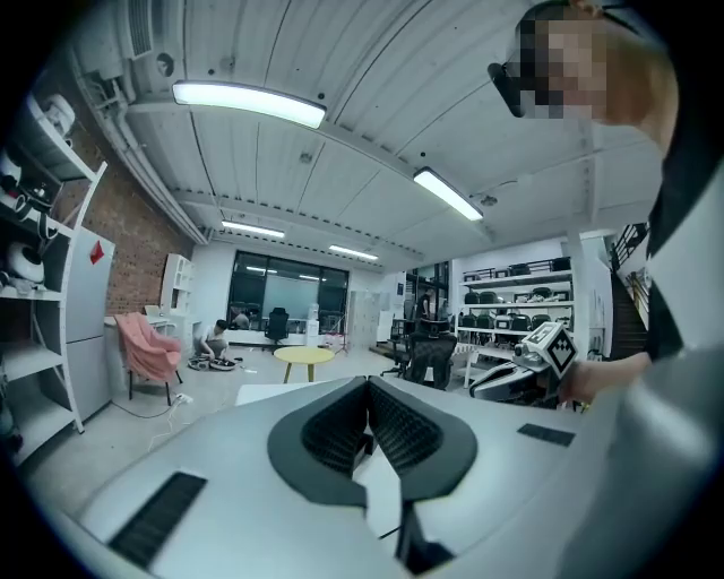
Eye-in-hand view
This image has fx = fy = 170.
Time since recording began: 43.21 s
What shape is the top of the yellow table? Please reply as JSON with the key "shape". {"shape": "round"}
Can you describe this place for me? It is an indoor workspace with a brick wall on one side, a white ribbed ceiling with long bright lights, and shelves full of equipment. There are chairs and a low table on the pale floor, and someone is crouching near the back. A person wearing a dark cap stands close by on the right, near a handheld device with a black-and-white marker on it.
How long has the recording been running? 43.21 s
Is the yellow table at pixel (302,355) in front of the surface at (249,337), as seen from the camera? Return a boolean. True
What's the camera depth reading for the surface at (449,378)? Close to 5.9 feet.
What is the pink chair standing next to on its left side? The pink chair is next to a tall grey cabinet that looks like a fridge.
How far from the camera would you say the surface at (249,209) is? 8.4 feet.
